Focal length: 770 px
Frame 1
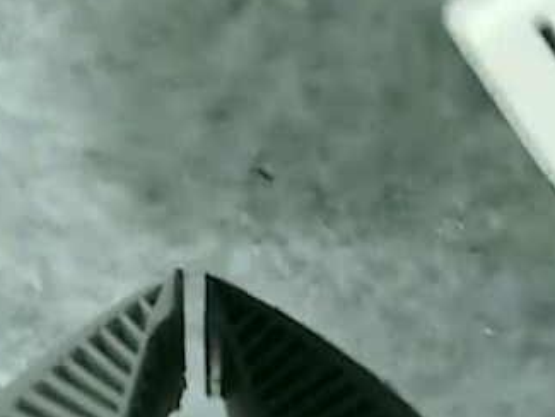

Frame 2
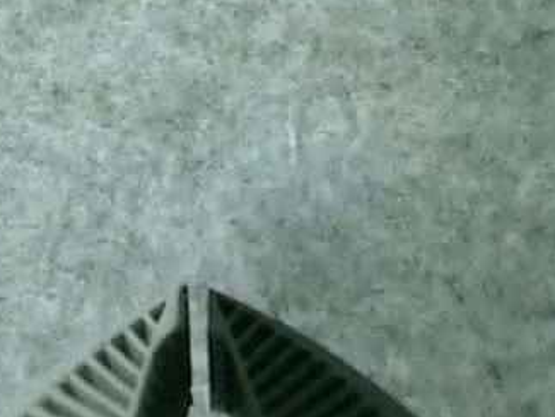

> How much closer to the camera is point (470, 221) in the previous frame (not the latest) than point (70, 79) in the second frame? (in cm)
4.8 centimeters.
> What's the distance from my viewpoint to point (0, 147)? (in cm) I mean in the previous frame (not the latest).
Approximately 11.5 centimeters.
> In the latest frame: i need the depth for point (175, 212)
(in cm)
Approximately 16.9 centimeters.
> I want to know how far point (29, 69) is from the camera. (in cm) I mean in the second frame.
Approximately 16.9 centimeters.
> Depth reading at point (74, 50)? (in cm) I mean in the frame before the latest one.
Approximately 10.8 centimeters.
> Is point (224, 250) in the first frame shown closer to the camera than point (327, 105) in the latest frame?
Yep.
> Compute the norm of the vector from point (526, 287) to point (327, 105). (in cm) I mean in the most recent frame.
Approximately 5.8 centimeters.
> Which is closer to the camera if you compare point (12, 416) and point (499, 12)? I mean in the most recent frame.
Point (12, 416).
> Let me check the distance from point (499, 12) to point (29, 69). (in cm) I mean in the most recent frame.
Approximately 10.4 centimeters.
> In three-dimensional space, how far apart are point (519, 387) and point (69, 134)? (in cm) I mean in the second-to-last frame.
Approximately 8.6 centimeters.
